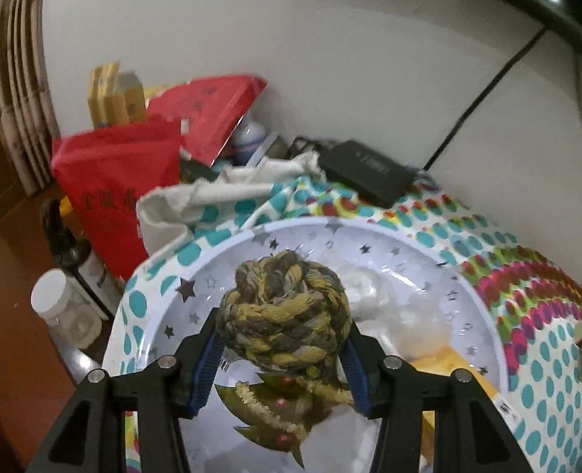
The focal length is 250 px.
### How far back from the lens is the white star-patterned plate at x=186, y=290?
I'd estimate 6.2 inches.

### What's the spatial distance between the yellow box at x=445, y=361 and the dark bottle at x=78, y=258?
About 14.2 inches.

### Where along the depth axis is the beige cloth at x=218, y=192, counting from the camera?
Approximately 9.0 inches.

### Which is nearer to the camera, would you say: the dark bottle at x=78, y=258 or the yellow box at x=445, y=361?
the yellow box

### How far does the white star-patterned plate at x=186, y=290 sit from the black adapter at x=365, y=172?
Straight line: 9.3 inches.

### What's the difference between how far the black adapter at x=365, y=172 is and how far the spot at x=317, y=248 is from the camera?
It's 2.9 inches deeper.

